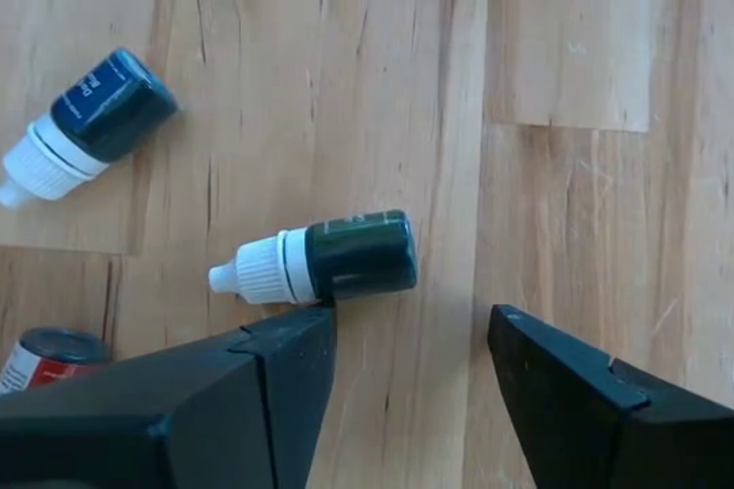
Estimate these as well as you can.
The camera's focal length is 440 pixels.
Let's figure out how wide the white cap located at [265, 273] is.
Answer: Approximately 0.015 m.
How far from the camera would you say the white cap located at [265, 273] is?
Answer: About 0.103 m.
